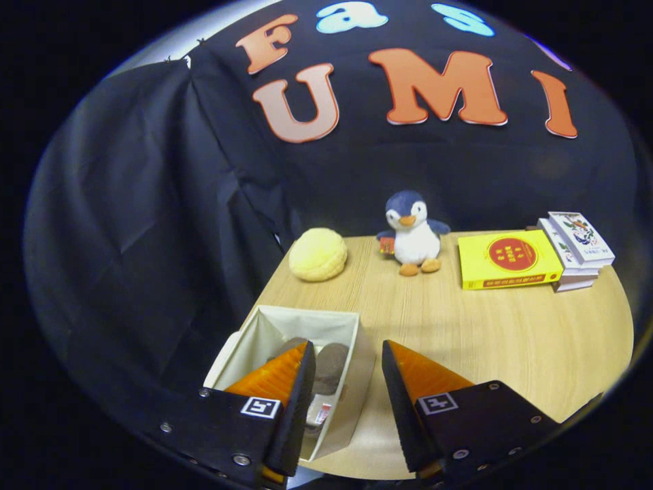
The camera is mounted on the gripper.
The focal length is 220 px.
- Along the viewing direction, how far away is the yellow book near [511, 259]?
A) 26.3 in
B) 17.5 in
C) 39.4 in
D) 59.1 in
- B) 17.5 in
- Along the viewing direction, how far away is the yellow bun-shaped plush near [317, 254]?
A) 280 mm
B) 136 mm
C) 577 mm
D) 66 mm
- C) 577 mm
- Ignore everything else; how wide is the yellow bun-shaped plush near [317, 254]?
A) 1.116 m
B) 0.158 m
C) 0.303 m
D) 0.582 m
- B) 0.158 m
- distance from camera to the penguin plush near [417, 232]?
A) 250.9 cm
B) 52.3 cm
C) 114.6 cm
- B) 52.3 cm
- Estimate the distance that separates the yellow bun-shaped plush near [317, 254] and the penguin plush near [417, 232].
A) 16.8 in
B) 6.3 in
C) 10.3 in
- C) 10.3 in
